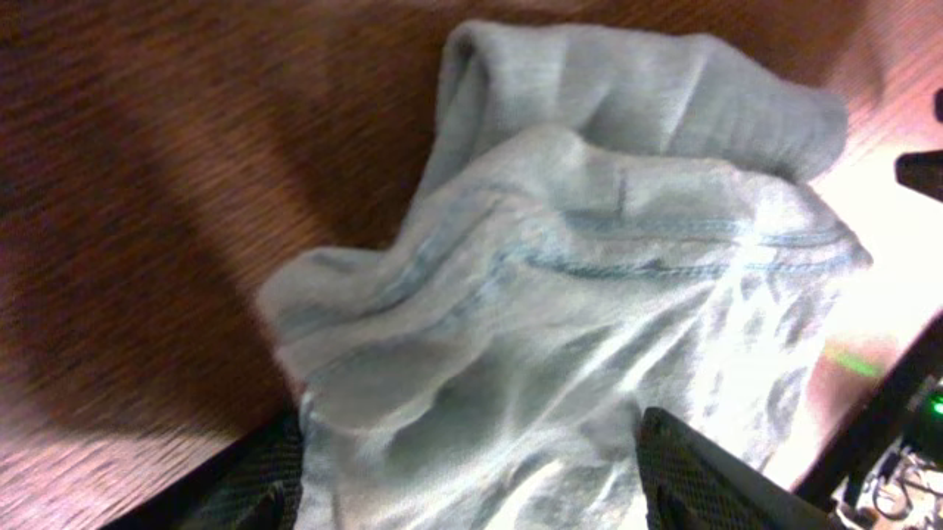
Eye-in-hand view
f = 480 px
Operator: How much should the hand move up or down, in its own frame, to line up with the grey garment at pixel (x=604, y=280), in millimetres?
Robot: Go 29 mm up.
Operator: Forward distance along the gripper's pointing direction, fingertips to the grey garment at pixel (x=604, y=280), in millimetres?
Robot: It's 11 mm.
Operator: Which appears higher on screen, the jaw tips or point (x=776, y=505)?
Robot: In the frame, the jaw tips appear higher than point (x=776, y=505).
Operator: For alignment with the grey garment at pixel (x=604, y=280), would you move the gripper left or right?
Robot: Right for the grey garment at pixel (x=604, y=280).
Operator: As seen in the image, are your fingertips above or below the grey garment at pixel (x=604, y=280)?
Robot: The fingertips appear below the grey garment at pixel (x=604, y=280) in the image.
